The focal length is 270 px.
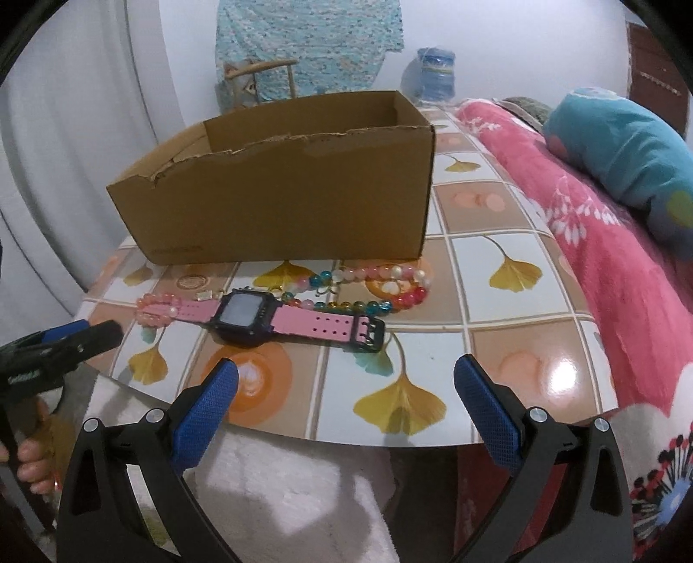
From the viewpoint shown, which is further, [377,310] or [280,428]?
[377,310]

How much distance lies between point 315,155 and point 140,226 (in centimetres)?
20.0

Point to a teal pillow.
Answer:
(624,147)

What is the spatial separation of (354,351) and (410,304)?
0.175 feet

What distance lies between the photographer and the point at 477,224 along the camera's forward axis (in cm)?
23.5

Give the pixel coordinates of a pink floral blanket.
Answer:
(614, 259)

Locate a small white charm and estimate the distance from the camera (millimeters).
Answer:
(204,296), 216 millimeters

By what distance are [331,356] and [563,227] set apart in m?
0.305

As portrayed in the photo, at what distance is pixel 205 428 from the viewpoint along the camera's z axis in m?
0.074

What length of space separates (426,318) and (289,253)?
0.127m

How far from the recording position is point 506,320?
16.6 cm

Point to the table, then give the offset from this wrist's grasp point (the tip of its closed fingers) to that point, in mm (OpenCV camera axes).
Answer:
(519, 312), offset (130, -17, 37)

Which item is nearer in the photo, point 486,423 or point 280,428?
point 486,423

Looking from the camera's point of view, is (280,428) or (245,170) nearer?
(280,428)

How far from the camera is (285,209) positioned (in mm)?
193

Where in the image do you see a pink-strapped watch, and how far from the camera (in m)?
(246, 317), 0.178 m

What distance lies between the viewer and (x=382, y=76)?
1422mm

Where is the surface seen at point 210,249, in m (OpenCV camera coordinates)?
(-0.127, -0.035, 0.230)

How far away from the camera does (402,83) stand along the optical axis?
56.92 inches

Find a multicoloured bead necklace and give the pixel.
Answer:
(381, 285)

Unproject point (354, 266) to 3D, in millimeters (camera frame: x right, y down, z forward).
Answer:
(10, -17, 223)

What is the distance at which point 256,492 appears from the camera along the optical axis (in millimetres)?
131

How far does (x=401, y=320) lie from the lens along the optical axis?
0.182m
